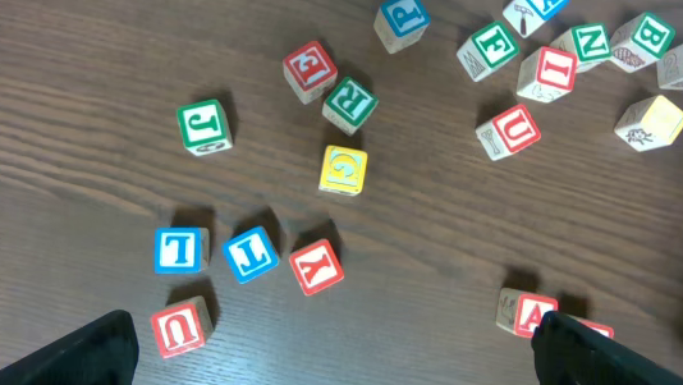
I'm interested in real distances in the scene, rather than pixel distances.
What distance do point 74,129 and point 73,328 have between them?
14.6cm

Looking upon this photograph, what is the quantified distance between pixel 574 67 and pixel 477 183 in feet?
0.371

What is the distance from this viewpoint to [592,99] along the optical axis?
35.2 centimetres

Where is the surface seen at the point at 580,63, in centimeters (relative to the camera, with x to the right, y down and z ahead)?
(18.5, -10.1, 32.4)

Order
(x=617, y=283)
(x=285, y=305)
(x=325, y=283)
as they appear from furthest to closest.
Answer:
(x=617, y=283), (x=285, y=305), (x=325, y=283)

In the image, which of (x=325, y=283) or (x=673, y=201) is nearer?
(x=325, y=283)

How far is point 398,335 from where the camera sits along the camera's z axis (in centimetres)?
31.8

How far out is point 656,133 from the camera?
322 millimetres

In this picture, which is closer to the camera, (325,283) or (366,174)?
(325,283)

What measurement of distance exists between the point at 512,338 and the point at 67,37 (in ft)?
1.370

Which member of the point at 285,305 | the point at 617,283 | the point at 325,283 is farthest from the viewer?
the point at 617,283

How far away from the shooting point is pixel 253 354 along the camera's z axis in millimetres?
306

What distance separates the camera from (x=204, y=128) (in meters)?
0.287

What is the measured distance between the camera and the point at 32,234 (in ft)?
0.975

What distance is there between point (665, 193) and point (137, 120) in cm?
43.3

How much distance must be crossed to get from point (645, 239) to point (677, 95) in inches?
5.09

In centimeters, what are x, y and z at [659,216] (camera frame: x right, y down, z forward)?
(26.4, 2.0, 34.8)

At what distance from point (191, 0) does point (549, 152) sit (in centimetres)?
31.4

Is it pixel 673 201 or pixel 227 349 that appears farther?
pixel 673 201

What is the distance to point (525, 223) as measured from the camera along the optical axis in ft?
1.103

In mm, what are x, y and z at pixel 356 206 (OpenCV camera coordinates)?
(11, 11, 323)

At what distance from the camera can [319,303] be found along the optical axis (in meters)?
0.314

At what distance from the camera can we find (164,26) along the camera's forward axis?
1.052ft
